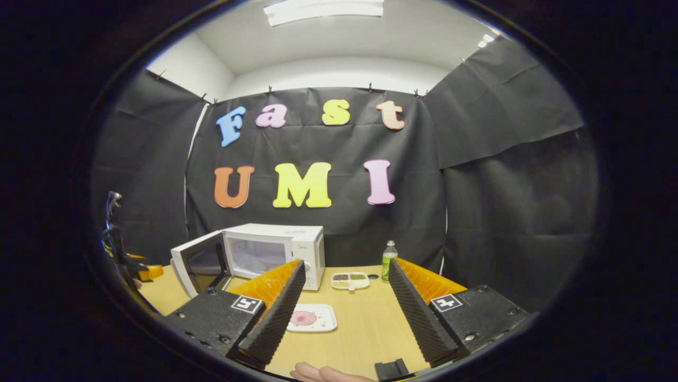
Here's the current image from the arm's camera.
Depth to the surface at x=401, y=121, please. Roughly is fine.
104cm
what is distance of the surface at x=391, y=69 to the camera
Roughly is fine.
146cm
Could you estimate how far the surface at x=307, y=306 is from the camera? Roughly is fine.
43cm
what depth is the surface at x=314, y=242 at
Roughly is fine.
55cm
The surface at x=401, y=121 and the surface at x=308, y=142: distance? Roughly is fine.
67cm
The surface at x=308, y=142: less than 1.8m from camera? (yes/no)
yes
